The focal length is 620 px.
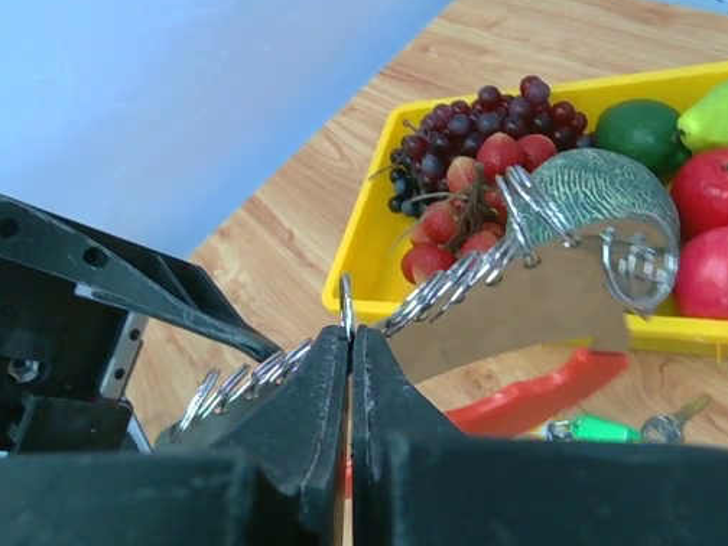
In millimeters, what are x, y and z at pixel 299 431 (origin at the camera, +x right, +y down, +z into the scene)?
(-9, 21, 84)

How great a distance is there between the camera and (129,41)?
66.6 centimetres

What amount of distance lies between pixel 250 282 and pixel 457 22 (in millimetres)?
424

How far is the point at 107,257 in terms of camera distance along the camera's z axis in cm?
24.2

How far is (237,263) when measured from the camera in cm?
72.6

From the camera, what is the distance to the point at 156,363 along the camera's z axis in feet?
2.280

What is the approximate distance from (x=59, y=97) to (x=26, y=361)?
48.4cm

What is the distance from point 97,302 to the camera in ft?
0.901

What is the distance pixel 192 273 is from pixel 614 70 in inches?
20.46

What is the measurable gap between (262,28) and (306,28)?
0.203ft

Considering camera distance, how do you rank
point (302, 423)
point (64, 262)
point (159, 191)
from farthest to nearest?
point (159, 191) > point (64, 262) > point (302, 423)

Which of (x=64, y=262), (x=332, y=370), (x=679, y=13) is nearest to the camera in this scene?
(x=332, y=370)

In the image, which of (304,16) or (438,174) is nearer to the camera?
(438,174)

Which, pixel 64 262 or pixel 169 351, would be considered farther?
pixel 169 351

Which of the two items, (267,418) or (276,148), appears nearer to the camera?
(267,418)

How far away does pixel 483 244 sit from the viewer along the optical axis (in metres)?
0.485

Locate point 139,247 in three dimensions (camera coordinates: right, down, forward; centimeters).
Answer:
(-10.2, -1.1, 27.9)

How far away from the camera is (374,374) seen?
0.108 meters

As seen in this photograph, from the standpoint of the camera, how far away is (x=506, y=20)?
2.462 ft

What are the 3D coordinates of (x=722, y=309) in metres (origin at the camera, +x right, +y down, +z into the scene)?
(0.228, 0.023, 0.397)

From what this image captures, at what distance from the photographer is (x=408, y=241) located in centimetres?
62.2

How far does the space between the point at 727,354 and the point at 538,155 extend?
0.198 metres

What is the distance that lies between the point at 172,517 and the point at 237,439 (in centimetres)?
5.2
